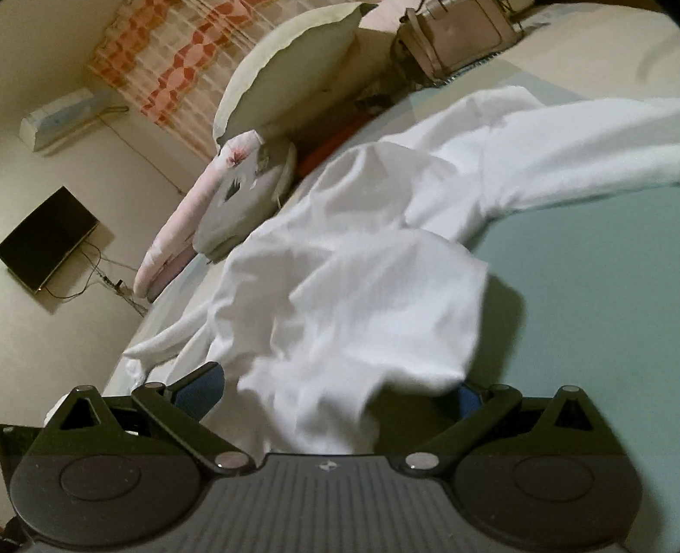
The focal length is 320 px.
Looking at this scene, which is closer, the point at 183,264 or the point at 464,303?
the point at 464,303

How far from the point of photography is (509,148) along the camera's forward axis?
19.0 centimetres

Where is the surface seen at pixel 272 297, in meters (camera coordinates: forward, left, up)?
(0.171, 0.036, -0.011)

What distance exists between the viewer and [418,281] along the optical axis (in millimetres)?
134

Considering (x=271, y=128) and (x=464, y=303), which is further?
(x=271, y=128)

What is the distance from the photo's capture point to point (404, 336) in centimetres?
12.5

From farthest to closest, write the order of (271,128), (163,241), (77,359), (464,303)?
(77,359), (163,241), (271,128), (464,303)

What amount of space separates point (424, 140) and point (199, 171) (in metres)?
2.821

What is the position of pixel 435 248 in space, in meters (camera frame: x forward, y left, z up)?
(0.135, -0.041, 0.012)

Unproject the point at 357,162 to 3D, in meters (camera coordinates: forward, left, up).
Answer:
(0.256, -0.015, 0.094)

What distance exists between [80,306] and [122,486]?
214.0 cm

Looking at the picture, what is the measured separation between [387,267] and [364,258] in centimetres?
1.4

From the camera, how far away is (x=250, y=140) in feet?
2.570

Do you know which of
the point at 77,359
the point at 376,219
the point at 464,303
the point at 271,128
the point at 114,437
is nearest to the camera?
the point at 114,437

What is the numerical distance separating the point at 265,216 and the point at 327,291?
0.502 m

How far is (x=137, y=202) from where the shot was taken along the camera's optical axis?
212.8 cm

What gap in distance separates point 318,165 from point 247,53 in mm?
2018

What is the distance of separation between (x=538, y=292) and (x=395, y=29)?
26.65 inches

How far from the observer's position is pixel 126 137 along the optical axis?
221.5 cm

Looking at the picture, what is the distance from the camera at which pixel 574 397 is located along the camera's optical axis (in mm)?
71

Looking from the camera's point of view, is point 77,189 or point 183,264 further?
point 77,189

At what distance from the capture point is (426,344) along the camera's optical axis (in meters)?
0.117

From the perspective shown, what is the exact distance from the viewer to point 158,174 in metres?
2.404
